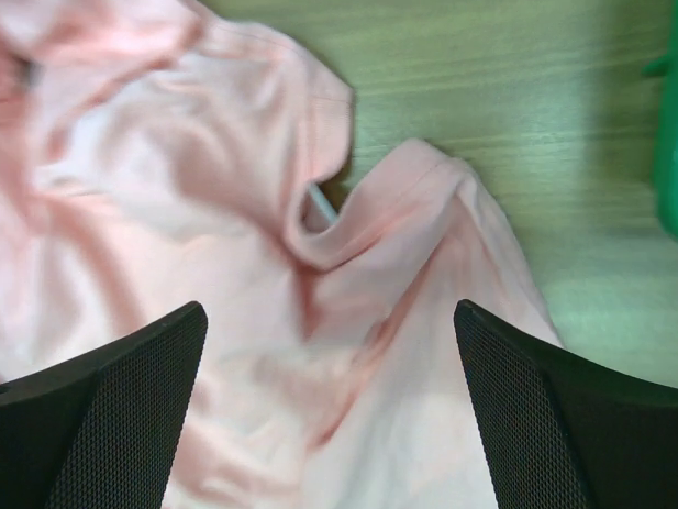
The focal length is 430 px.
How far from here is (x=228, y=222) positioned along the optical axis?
0.222 meters

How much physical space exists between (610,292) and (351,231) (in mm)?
123

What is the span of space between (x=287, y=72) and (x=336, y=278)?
0.353 feet

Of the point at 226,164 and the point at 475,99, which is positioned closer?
the point at 475,99

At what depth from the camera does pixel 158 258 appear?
26.6 cm

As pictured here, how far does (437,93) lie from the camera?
19.8 centimetres

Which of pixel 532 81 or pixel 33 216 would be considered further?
pixel 33 216

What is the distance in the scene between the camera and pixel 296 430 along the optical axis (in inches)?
10.32

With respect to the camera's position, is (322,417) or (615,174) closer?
(615,174)

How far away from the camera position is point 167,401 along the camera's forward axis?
0.386 feet

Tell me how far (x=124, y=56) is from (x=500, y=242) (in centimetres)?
21.2

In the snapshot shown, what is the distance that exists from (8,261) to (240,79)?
0.690 feet

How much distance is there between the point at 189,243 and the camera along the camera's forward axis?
0.244 m

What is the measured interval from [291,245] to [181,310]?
9.1 cm

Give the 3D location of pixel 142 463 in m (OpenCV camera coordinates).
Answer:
(-0.048, 0.050, 0.104)

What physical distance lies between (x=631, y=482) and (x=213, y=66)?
23.6 cm

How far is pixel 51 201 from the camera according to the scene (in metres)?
0.282

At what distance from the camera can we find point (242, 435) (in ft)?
0.904

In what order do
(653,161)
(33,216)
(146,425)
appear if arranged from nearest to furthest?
1. (146,425)
2. (653,161)
3. (33,216)

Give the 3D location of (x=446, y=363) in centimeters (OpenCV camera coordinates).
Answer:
(5.6, 5.7, 22.4)

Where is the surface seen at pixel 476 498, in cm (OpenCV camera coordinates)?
(7.6, 13.4, 23.4)

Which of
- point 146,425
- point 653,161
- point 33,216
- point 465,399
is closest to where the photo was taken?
point 146,425

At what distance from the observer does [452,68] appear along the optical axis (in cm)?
19.4
